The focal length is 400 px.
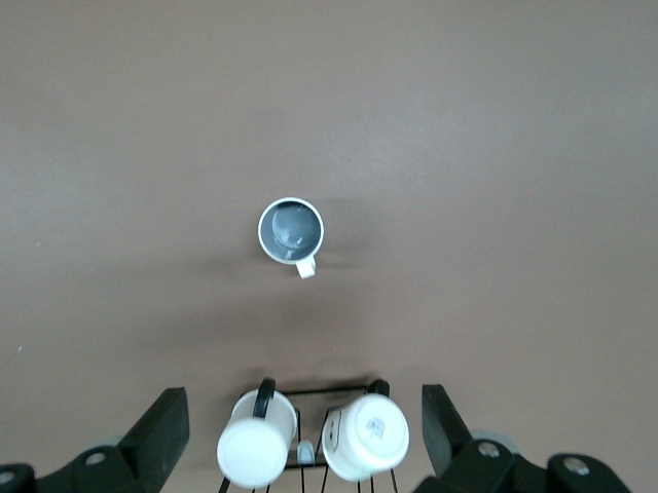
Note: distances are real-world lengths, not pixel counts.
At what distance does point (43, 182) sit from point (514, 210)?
699mm

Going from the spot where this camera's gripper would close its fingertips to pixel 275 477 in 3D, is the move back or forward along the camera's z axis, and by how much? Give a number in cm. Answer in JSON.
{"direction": "forward", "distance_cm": 32.1}

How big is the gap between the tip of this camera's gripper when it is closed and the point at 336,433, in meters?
0.397

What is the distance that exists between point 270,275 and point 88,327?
0.979ft

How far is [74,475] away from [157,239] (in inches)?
21.29

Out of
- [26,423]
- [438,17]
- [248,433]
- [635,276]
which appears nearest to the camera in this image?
[248,433]

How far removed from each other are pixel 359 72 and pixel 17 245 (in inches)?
22.52

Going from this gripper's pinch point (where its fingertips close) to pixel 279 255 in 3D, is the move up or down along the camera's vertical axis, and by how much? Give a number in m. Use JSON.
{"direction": "up", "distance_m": 0.050}

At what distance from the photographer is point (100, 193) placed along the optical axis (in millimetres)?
587

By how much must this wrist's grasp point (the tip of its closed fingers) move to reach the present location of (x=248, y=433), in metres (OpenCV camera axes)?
(-0.091, 0.167, 0.318)

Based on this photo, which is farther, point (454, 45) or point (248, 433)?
point (454, 45)

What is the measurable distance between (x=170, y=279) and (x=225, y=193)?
0.158 metres

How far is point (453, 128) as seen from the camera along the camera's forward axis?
1.869 feet

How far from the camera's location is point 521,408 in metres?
0.630

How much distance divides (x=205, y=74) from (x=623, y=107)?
598 millimetres

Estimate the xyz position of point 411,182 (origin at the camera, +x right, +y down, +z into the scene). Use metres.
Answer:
(0.117, -0.096, 0.581)

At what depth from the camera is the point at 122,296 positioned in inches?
23.96

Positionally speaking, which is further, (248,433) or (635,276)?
(635,276)

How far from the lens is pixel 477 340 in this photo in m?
0.614

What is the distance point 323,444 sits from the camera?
54.6 cm

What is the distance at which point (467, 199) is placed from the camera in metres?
0.584

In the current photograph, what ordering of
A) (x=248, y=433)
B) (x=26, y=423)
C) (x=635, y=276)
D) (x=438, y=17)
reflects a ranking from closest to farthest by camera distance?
(x=248, y=433), (x=438, y=17), (x=635, y=276), (x=26, y=423)

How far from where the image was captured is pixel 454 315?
60.9 cm

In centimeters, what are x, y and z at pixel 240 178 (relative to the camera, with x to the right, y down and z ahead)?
(-13.4, -10.3, 58.3)

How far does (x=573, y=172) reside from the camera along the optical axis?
577 millimetres

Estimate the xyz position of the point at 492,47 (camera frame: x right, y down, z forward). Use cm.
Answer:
(22.6, -28.1, 55.3)
